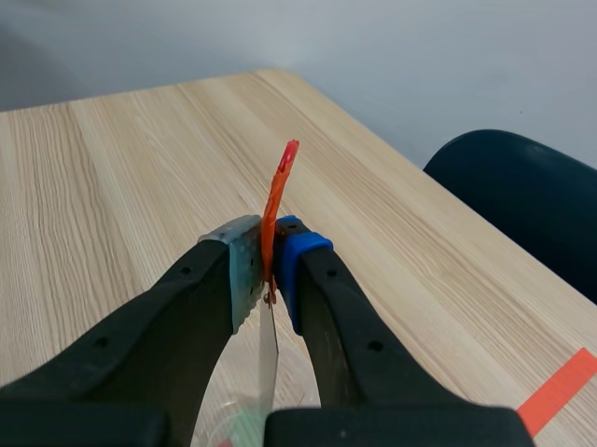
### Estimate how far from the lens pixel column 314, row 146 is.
0.543 metres

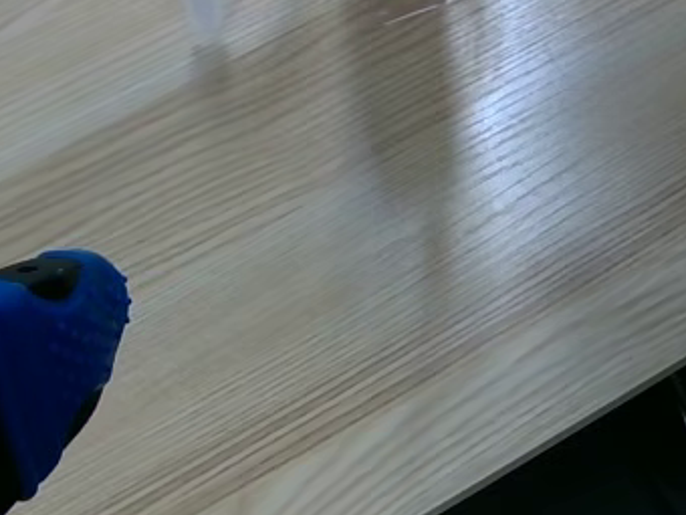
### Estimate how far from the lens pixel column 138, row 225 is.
0.309 metres

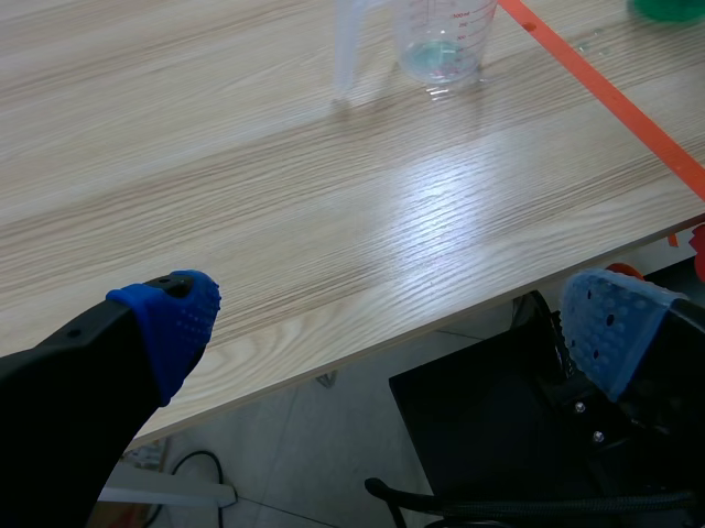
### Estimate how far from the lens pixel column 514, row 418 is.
0.433 metres

